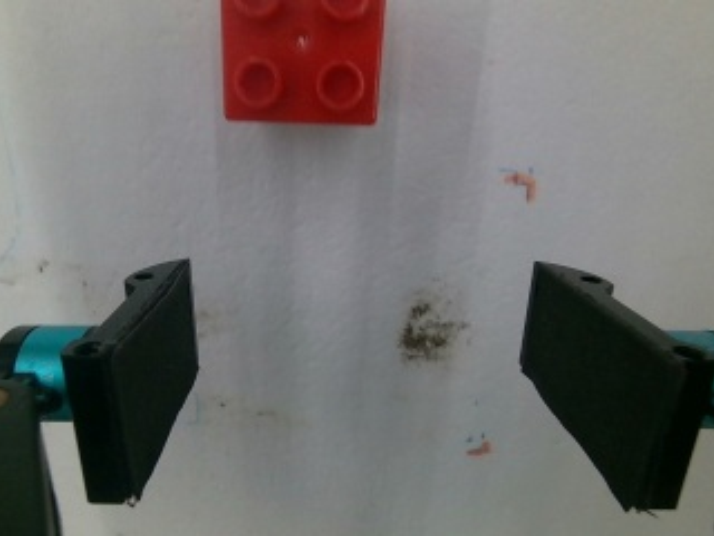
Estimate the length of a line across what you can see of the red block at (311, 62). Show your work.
Real size ≈ 3.0 cm
Opposite edges: (224, 62), (380, 62)
Apparent size = 380 − 224 = 156 px
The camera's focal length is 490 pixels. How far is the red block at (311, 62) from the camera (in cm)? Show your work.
Distance = focal length × real size ÷ apparent size = 490 × 3.0 ÷ 156 = 9.4 cm
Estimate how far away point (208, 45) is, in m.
0.130
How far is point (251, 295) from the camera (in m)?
0.157
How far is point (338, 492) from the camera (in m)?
0.186
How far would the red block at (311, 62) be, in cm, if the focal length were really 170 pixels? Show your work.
Distance = focal length × real size ÷ apparent size = 170 × 3.0 ÷ 156 = 3.3 cm
